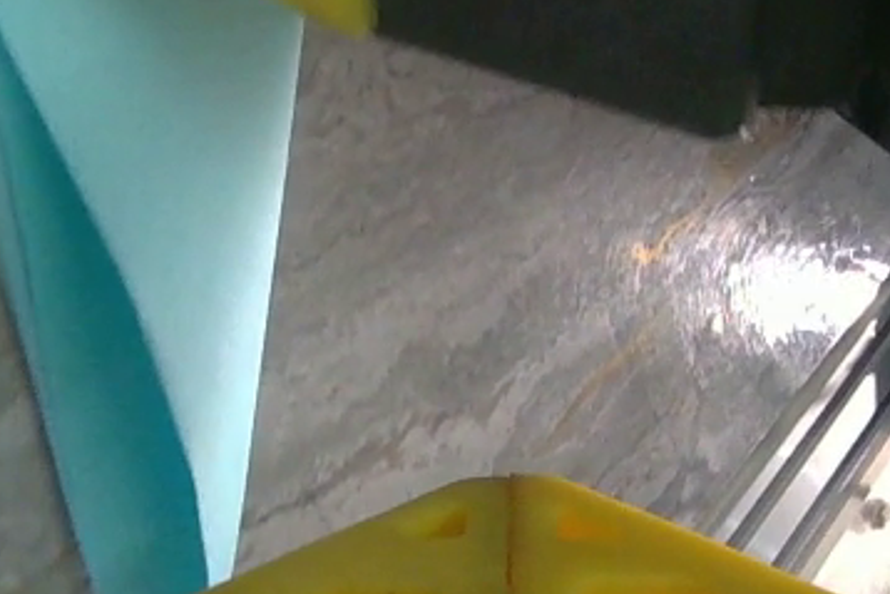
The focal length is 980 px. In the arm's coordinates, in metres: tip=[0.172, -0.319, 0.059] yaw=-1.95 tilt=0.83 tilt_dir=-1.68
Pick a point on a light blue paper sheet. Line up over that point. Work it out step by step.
Light blue paper sheet: pixel (120, 83)
Spot straight below the gripper: (236, 379)
Error right in the image ≈ -0.012 m
Error up in the image ≈ 0.040 m
Image right, in the arm's axes = (cos(yaw), sin(yaw)) = (cos(-1.95), sin(-1.95)) = (-0.370, -0.929)
Image up, in the arm's axes = (-sin(yaw), cos(yaw)) = (0.929, -0.370)
Move = error right · image right + error up · image up = -0.012 · (-0.370, -0.929) + 0.040 · (0.929, -0.370) = (0.042, -0.004) m
New position = tip + move = (0.172, -0.319) + (0.042, -0.004) = (0.214, -0.323) m
Length of the move = √(0.042² + (-0.004)²) = 0.042 m
Lined up already (within 0.02 m)? 0.042 ≥ 0.02, so no
